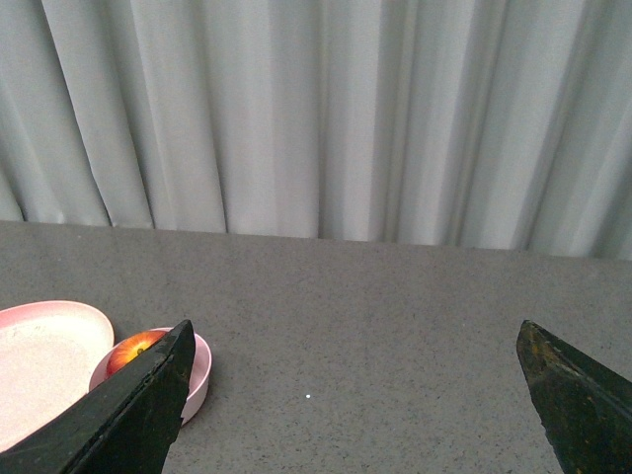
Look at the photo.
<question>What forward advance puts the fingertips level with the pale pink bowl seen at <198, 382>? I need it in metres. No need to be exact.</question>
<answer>~0.21m</answer>
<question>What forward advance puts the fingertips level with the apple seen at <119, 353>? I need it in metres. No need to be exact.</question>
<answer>~0.23m</answer>
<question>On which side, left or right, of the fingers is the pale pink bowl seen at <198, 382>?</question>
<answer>left</answer>
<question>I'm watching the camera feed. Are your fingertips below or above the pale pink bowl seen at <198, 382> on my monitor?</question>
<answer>above</answer>
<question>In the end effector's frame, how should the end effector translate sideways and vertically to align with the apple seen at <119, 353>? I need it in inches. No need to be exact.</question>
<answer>left: 9in, down: 10in</answer>
